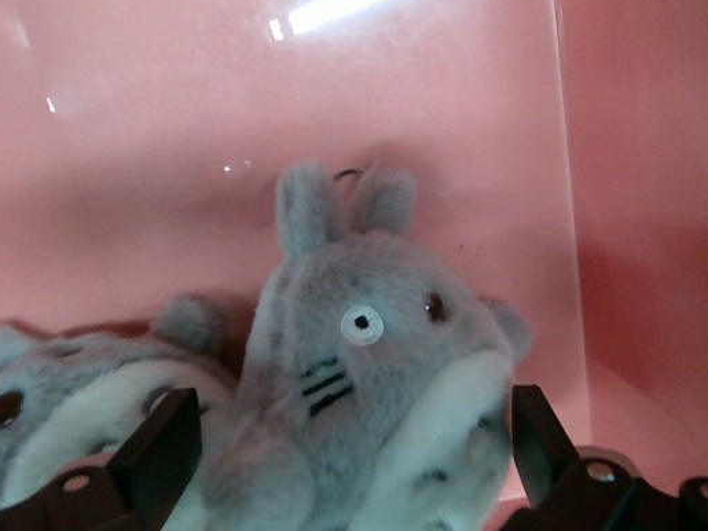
how far from the grey plush toy at (x=367, y=407) are the gripper tips right now
Report lengths in centimeters.

~4.0 cm

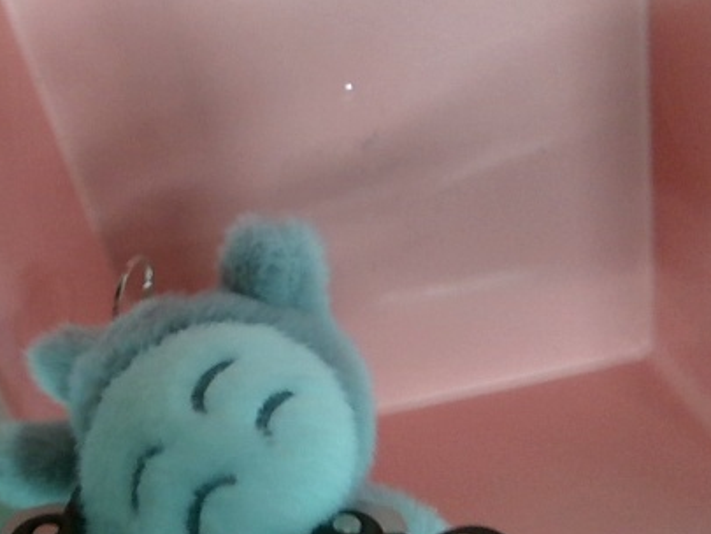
how far from the pale striped belly at (x=218, y=448) are the gripper tips right now
Report lengths in centimeters.

~5.7 cm

